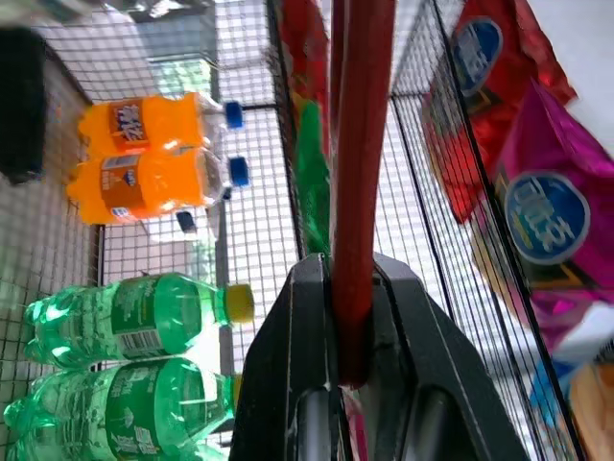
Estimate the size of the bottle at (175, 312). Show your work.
True size: about 16.7 cm
Edge pixels: (36, 333), (252, 301)
Size in the image = sqrt((252 - 36)^2 + (333 - 301)^2) = 218 px
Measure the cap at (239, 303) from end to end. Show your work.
True size: about 3.1 cm
Edge pixels: (238, 284), (240, 322)
Size in the image = sqrt((240 - 238)^2 + (322 - 284)^2) = 38 px
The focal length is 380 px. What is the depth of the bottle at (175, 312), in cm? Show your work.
Distance = focal length * true size / size in the image = 380 * 16.7 / 218 = 29.1 cm
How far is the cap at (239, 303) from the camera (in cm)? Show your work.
Distance = focal length * true size / size in the image = 380 * 3.1 / 38 = 31.0 cm
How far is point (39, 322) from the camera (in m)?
0.293
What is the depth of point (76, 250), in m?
0.368
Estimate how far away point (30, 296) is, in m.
0.299
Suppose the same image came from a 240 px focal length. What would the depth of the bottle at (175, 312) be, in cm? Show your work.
Distance = focal length * true size / size in the image = 240 * 16.7 / 218 = 18.4 cm
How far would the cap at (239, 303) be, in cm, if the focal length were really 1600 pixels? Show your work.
Distance = focal length * true size / size in the image = 1600 * 3.1 / 38 = 130.5 cm
